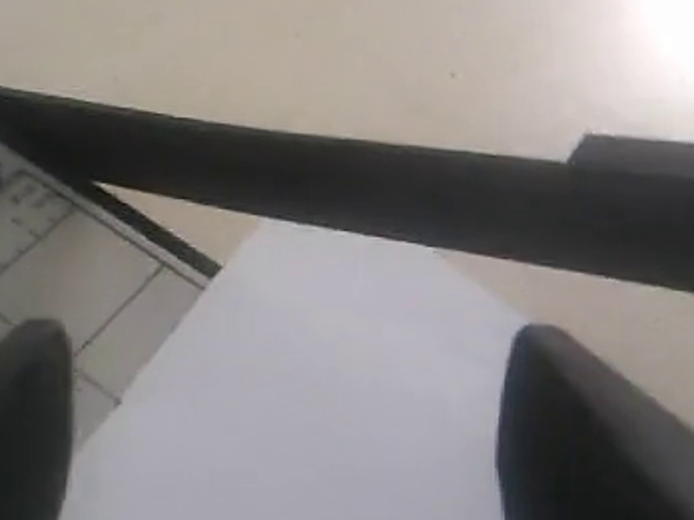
| the paper located at (x=306, y=473) depth from viewpoint | 0.236 m |
| measured depth of the point at (x=26, y=269) | 0.248 m |
| camera depth of the point at (x=575, y=503) | 0.106 m |
| measured distance the paper located at (x=306, y=473) to the point at (x=575, y=503) | 0.136 m |
